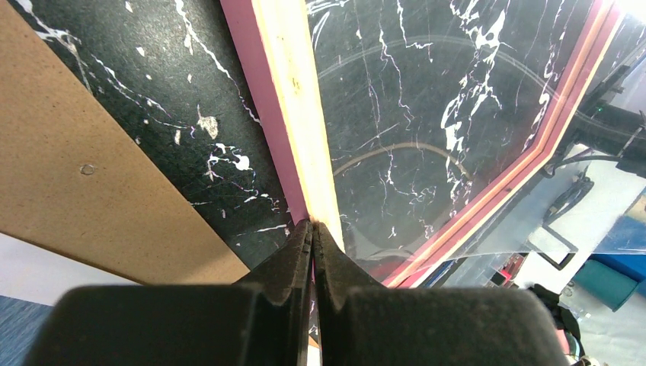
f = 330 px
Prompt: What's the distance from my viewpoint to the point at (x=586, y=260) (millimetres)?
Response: 2039mm.

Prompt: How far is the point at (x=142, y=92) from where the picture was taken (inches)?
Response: 3.6in.

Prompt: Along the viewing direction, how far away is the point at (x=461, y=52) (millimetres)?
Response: 185mm.

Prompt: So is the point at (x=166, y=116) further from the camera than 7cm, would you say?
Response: Yes.

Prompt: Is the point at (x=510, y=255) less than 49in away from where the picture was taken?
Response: Yes.

